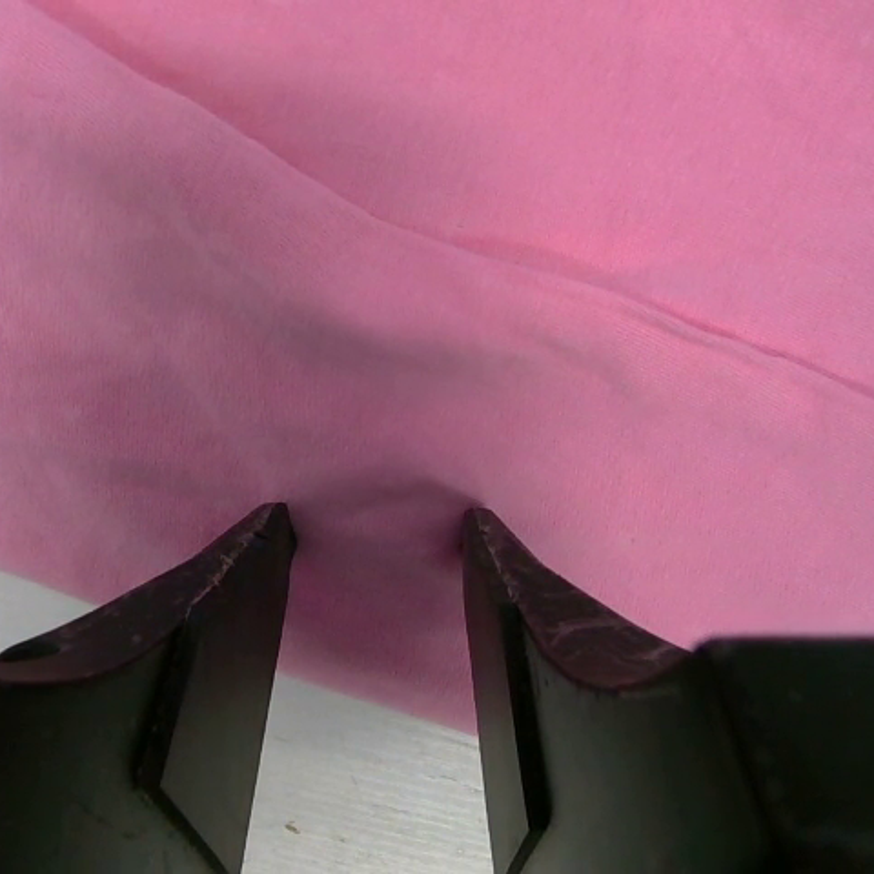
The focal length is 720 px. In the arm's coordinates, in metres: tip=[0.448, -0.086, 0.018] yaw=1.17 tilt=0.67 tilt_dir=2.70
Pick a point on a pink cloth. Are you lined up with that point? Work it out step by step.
Pink cloth: pixel (625, 274)
Where the gripper would land if lowered straight down: (374, 521)
Gap right in the image ≈ 0.049 m
Gap up in the image ≈ 0.051 m
Image right, in the arm's axes = (cos(yaw), sin(yaw)) = (cos(1.17), sin(1.17)) = (0.390, 0.921)
Image up, in the arm's axes = (-sin(yaw), cos(yaw)) = (-0.921, 0.390)
Move = gap right · image right + gap up · image up = 0.049 · (0.390, 0.921) + 0.051 · (-0.921, 0.390) = (-0.028, 0.065) m
New position = tip + move = (0.448, -0.086) + (-0.028, 0.065) = (0.420, -0.021) m
Distance to move = √((-0.028)² + 0.065²) = 0.071 m
Lined up (within 0.02 m)? 0.071 ≥ 0.02, so no
